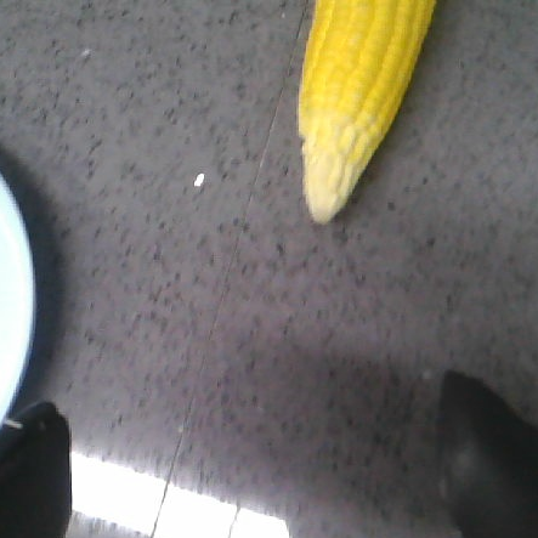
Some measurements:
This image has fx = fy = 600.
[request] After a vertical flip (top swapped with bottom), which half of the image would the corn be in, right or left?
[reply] right
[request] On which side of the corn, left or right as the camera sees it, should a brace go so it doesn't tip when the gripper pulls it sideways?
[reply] left
